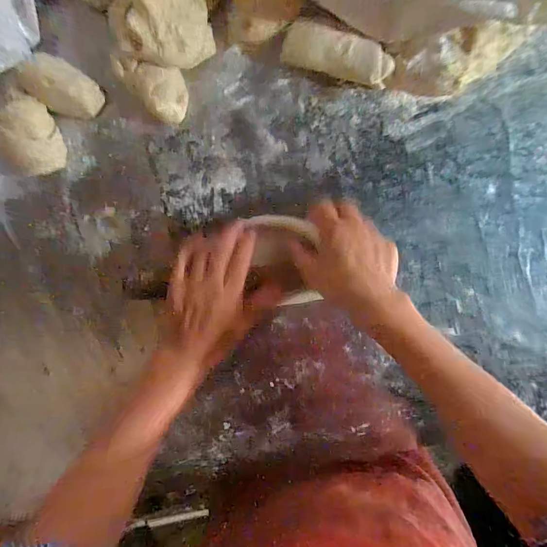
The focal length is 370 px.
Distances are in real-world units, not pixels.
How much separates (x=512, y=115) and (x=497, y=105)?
0.067 ft

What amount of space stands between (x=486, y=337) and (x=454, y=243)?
11.6 cm

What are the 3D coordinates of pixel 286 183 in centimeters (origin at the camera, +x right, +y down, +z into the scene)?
(1.5, -10.2, 41.9)

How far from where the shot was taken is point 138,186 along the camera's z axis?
424 mm

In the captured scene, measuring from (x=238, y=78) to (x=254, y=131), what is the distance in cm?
5.7

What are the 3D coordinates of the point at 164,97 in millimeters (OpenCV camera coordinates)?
(-111, -179, 378)

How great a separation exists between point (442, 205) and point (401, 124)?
102 millimetres

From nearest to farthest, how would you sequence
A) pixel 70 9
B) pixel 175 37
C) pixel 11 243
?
pixel 175 37
pixel 70 9
pixel 11 243

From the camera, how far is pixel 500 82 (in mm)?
394

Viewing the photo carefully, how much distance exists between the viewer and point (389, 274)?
347mm

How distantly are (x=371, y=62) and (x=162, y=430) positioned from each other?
0.410m

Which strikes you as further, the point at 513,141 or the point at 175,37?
the point at 513,141

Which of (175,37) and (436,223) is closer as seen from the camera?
(175,37)

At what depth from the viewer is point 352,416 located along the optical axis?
0.447m

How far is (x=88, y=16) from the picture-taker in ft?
1.305

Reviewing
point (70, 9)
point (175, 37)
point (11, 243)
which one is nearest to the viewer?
point (175, 37)

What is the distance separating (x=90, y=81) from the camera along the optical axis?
1.298 ft

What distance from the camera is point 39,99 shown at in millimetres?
388

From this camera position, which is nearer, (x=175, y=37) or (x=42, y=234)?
(x=175, y=37)

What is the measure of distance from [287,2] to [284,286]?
0.280 meters

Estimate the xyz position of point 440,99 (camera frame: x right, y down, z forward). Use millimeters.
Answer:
(177, -184, 391)

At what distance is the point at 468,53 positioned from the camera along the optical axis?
0.351 metres

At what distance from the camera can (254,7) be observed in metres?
0.361
